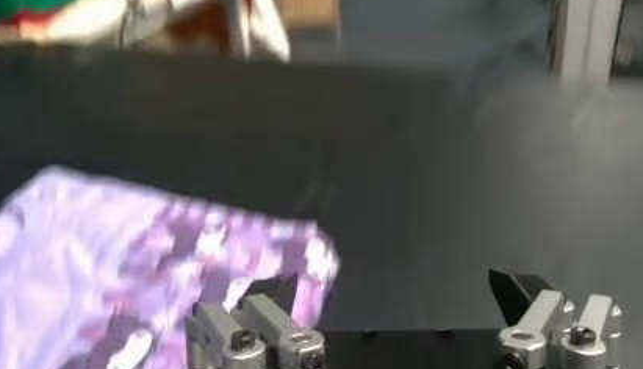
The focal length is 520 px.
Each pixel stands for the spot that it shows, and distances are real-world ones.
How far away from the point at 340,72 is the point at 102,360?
0.30 meters

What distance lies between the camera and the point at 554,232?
0.30m

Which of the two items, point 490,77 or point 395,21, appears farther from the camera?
point 395,21

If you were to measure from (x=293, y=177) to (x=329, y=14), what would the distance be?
6.881 feet

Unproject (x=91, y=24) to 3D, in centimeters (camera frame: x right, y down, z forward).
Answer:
(-27.1, -19.0, 62.6)

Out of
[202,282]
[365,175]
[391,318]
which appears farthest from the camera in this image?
[365,175]

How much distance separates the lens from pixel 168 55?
538 millimetres

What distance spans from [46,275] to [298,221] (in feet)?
0.52

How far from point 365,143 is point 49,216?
0.757 ft

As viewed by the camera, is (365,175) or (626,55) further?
(626,55)

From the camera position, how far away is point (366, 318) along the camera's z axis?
0.28 m

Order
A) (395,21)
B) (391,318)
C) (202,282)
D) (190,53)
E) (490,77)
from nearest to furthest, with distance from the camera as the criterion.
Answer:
(391,318) < (202,282) < (490,77) < (190,53) < (395,21)

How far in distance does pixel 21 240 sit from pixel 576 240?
1.184 feet

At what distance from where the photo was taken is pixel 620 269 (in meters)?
0.28

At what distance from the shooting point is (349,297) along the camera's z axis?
0.975 ft

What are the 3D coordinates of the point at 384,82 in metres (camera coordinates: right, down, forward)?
(0.056, -0.090, 0.447)

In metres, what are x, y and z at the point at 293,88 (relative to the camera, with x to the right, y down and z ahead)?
(-0.024, -0.086, 0.460)

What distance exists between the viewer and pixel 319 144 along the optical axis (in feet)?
1.31

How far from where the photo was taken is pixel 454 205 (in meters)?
0.33

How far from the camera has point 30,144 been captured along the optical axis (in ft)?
1.50

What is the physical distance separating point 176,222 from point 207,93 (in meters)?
0.16

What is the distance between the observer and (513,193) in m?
0.33

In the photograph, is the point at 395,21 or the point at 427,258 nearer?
the point at 427,258
